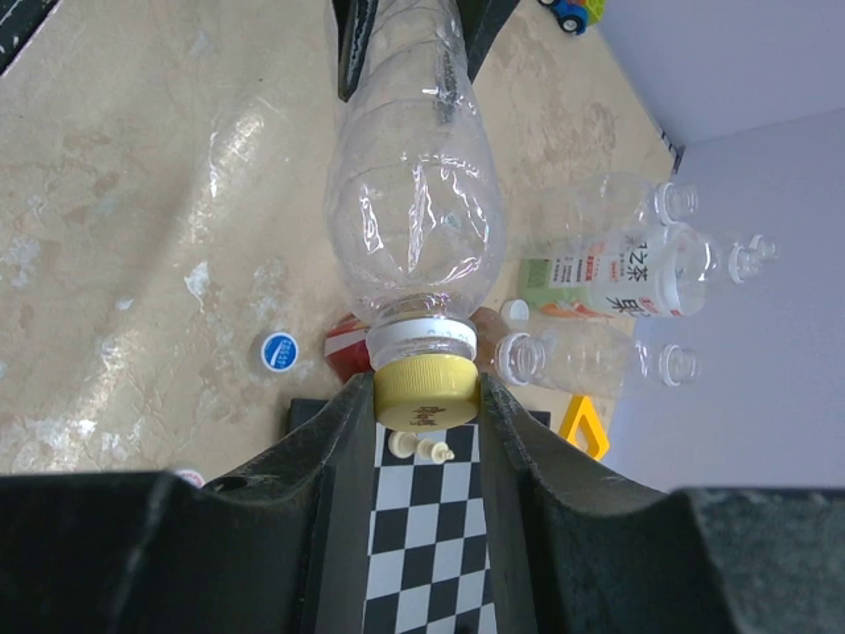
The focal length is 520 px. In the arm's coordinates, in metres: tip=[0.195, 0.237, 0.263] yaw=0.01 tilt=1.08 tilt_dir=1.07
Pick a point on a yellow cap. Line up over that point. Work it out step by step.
Yellow cap: at (427, 392)
Going straight down, the gripper lands at: (427, 387)
Gap right in the image ~ -0.011 m
Gap up in the image ~ 0.000 m
Image right, in the arm's axes = (cos(yaw), sin(yaw)) = (cos(0.01), sin(0.01)) = (1.000, 0.010)
Image up, in the arm's axes = (-sin(yaw), cos(yaw)) = (-0.010, 1.000)
Move = gap right * image right + gap up * image up = -0.011 * (1.000, 0.010) + 0.000 * (-0.010, 1.000) = (-0.011, 0.000) m
Goal = tip + move = (0.195, 0.237) + (-0.011, 0.000) = (0.184, 0.237) m
Distance to move = sqrt((-0.011)**2 + 0.000**2) = 0.011 m
Lined up to begin with (within 0.02 m)? 0.011 < 0.02, so yes
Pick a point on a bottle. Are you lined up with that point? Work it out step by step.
Bottle: at (415, 218)
Going straight down, the gripper lands at: (427, 387)
Gap right in the image ~ -0.002 m
Gap up in the image ~ 0.048 m
Image right, in the arm's axes = (cos(yaw), sin(yaw)) = (cos(0.01), sin(0.01)) = (1.000, 0.010)
Image up, in the arm's axes = (-sin(yaw), cos(yaw)) = (-0.010, 1.000)
Move = gap right * image right + gap up * image up = -0.002 * (1.000, 0.010) + 0.048 * (-0.010, 1.000) = (-0.002, 0.048) m
Goal = tip + move = (0.195, 0.237) + (-0.002, 0.048) = (0.193, 0.285) m
Distance to move = sqrt((-0.002)**2 + 0.048**2) = 0.048 m
Lined up (within 0.02 m)? 0.048 >= 0.02, so no
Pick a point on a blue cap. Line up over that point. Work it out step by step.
Blue cap: at (280, 350)
Going straight down, the gripper lands at: (427, 387)
Gap right in the image ~ 0.073 m (measured parallel to the ground, though from here the point appears left of the landing spot)
Gap up in the image ~ -0.001 m
Image right, in the arm's axes = (cos(yaw), sin(yaw)) = (cos(0.01), sin(0.01)) = (1.000, 0.010)
Image up, in the arm's axes = (-sin(yaw), cos(yaw)) = (-0.010, 1.000)
Move = gap right * image right + gap up * image up = 0.073 * (1.000, 0.010) + (-0.001) * (-0.010, 1.000) = (0.073, 0.000) m
Goal = tip + move = (0.195, 0.237) + (0.073, 0.000) = (0.268, 0.237) m
Distance to move = sqrt(0.073**2 + 0.000**2) = 0.073 m
Lined up to begin with (within 0.02 m)? 0.073 >= 0.02, so no
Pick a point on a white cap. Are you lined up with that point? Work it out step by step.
White cap: at (515, 307)
Going straight down, the gripper lands at: (427, 387)
Gap right in the image ~ 0.337 m
Gap up in the image ~ 0.038 m
Image right, in the arm's axes = (cos(yaw), sin(yaw)) = (cos(0.01), sin(0.01)) = (1.000, 0.010)
Image up, in the arm's axes = (-sin(yaw), cos(yaw)) = (-0.010, 1.000)
Move = gap right * image right + gap up * image up = 0.337 * (1.000, 0.010) + 0.038 * (-0.010, 1.000) = (0.337, 0.041) m
Goal = tip + move = (0.195, 0.237) + (0.337, 0.041) = (0.532, 0.278) m
Distance to move = sqrt(0.337**2 + 0.041**2) = 0.339 m
Lined up (within 0.02 m)? 0.339 >= 0.02, so no
